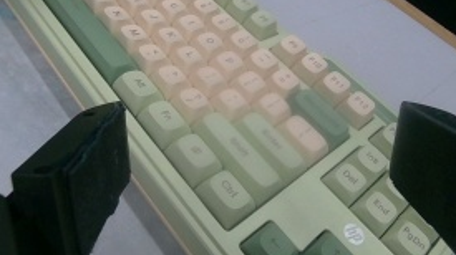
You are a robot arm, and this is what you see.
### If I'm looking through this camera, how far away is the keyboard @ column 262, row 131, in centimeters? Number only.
18.2

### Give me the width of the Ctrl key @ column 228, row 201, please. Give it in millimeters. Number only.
16

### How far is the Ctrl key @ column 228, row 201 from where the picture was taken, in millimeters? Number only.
151

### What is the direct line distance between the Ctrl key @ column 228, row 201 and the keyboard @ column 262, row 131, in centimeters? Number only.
4.5

